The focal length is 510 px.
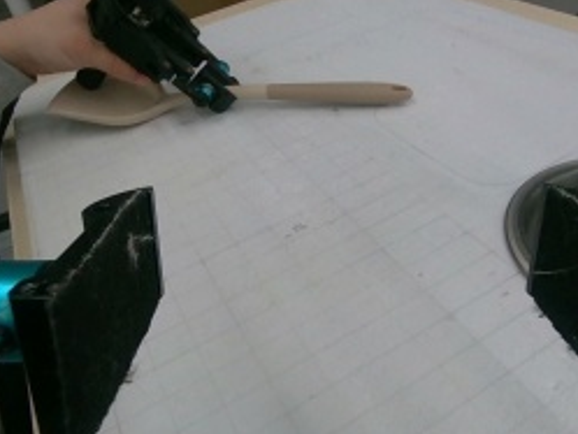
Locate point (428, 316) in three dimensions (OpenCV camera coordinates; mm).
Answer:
(70, 50, 256)

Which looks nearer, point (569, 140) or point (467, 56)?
point (569, 140)

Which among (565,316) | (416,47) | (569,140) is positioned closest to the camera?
(565,316)

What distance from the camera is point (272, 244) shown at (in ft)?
1.04

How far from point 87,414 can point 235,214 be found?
0.28 metres

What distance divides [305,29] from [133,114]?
24.2 centimetres

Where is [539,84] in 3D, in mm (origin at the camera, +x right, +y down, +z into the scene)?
(205, -108, 405)

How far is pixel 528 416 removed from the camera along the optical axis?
21.0cm

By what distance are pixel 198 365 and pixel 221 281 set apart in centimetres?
5.6

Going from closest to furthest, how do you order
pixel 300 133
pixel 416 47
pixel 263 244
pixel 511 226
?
pixel 511 226, pixel 263 244, pixel 300 133, pixel 416 47

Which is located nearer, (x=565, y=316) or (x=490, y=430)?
(x=565, y=316)

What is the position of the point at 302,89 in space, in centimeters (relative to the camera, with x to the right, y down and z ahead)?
(1.2, -11.1, 43.1)

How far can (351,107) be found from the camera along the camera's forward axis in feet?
1.41

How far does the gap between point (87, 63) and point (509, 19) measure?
41.6 cm

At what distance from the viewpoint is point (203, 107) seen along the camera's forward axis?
48.0cm

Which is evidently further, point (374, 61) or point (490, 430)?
point (374, 61)

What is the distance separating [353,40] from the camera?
0.54 meters

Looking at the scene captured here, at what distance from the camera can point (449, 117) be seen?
0.39 metres

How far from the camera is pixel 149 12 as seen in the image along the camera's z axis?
1.290 ft

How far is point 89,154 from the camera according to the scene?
17.68 inches

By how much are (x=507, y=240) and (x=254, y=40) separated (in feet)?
1.36

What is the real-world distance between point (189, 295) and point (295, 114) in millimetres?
207

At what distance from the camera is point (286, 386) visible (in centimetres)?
24.0
